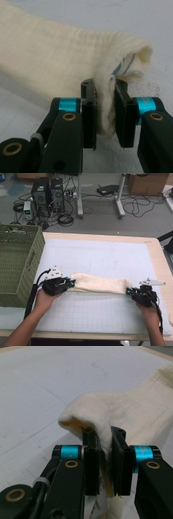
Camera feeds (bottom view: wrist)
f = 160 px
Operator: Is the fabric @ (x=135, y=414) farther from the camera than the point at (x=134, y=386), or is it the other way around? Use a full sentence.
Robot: Comparing the fabric @ (x=135, y=414) with the point at (x=134, y=386), the object at greater depth is the point at (x=134, y=386).
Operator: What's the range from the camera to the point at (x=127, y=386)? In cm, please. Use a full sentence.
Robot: The point at (x=127, y=386) is at a depth of 28.9 cm.
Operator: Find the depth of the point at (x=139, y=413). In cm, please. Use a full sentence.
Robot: The point at (x=139, y=413) sits 20.2 cm from the camera.
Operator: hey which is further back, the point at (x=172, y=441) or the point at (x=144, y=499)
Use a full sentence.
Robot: Of the point at (x=172, y=441) and the point at (x=144, y=499), the one sitting further away is the point at (x=172, y=441).
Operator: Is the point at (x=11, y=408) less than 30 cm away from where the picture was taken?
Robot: yep
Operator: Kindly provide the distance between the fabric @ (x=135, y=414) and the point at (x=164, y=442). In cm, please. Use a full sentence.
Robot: The point at (x=164, y=442) lies at a distance from the fabric @ (x=135, y=414) of about 5.2 cm.
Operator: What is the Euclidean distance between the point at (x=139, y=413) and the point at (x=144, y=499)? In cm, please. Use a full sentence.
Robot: The estimated distance from the point at (x=144, y=499) to the point at (x=139, y=413) is 14.9 cm.
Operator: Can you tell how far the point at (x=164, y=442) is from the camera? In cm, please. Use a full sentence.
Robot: The distance from the camera to the point at (x=164, y=442) is 19.9 cm.
